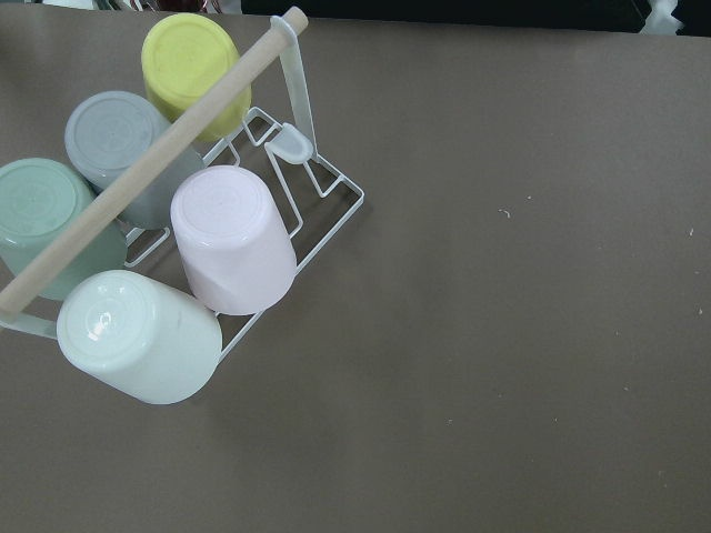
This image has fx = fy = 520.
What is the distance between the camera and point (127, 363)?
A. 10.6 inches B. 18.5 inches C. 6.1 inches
A
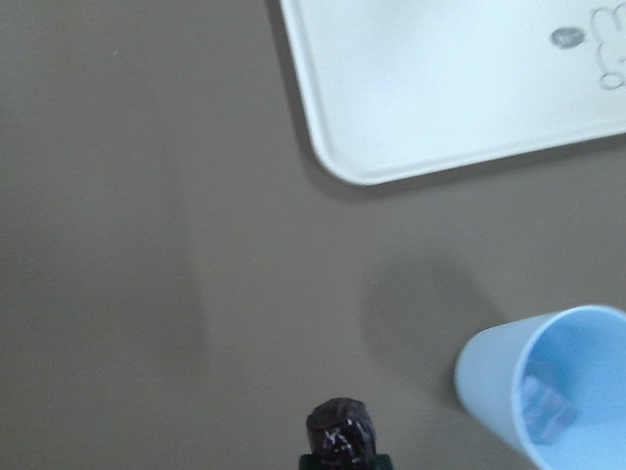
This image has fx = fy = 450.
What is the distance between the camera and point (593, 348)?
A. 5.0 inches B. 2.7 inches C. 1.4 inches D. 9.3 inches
D
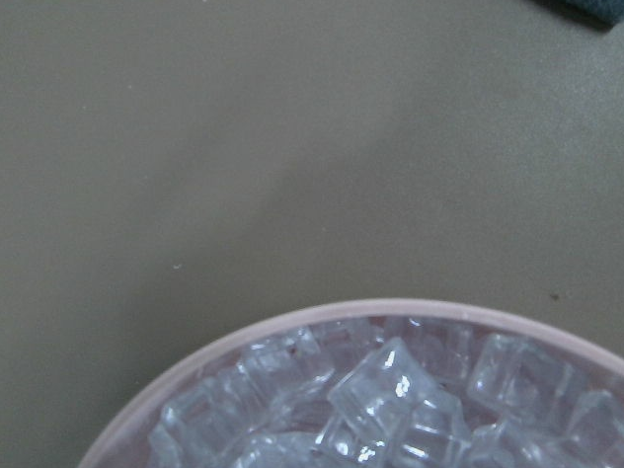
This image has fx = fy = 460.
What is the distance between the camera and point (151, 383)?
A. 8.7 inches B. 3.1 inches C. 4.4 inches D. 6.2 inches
A
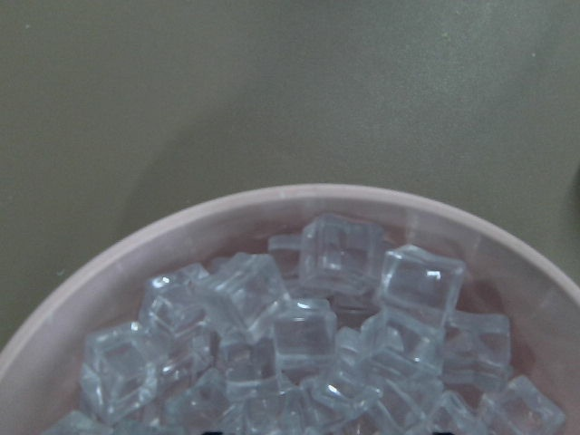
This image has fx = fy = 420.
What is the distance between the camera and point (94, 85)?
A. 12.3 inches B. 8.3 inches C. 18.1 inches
B
